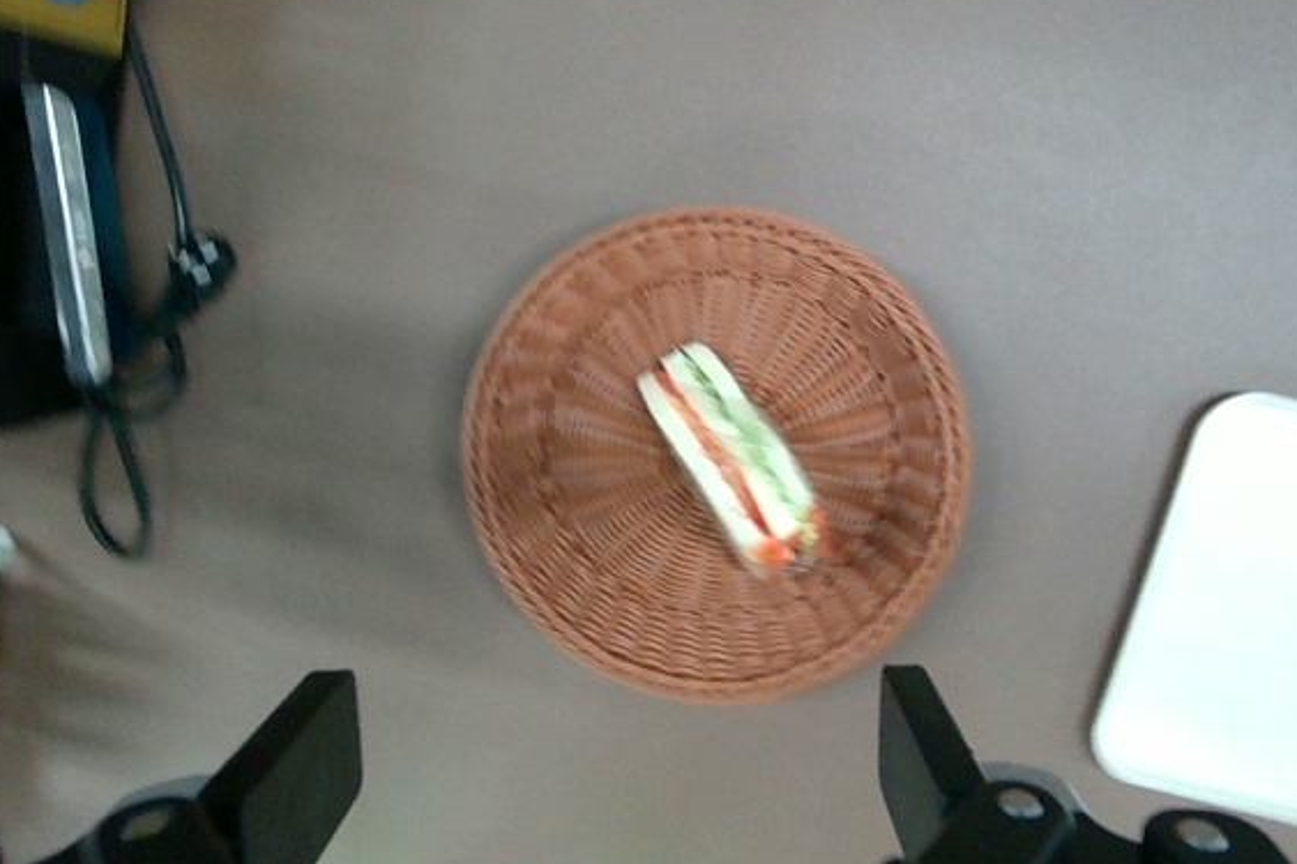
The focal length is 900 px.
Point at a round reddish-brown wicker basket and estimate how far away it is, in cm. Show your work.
Location: (560, 512)
Endpoints: (464, 455), (968, 455)
Size in pixels = 968 - 464 = 504 px
True size ≈ 29.2 cm
Distance = focal length * true size / size in pixels = 900 * 29.2 / 504 = 52.1 cm
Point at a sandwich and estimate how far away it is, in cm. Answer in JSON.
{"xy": [729, 461], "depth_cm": 47.1}
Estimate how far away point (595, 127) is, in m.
0.544
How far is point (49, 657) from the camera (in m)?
0.626
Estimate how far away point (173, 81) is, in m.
0.555
